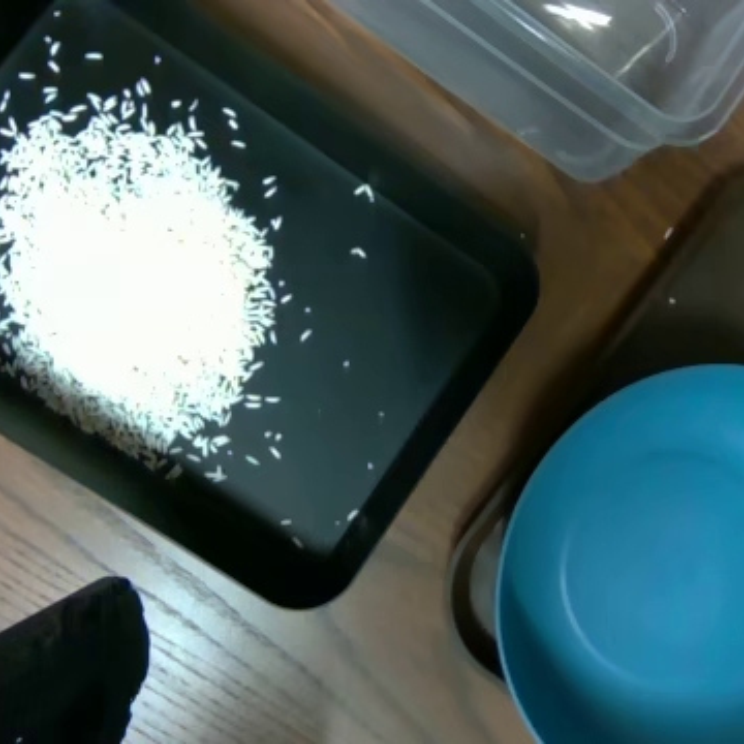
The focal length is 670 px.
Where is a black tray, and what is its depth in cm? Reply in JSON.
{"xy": [416, 311], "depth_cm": 32.5}
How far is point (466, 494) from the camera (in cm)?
32.6
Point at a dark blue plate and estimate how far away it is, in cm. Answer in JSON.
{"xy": [714, 486], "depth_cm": 34.0}
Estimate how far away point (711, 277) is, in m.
0.35
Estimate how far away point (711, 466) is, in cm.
34.0
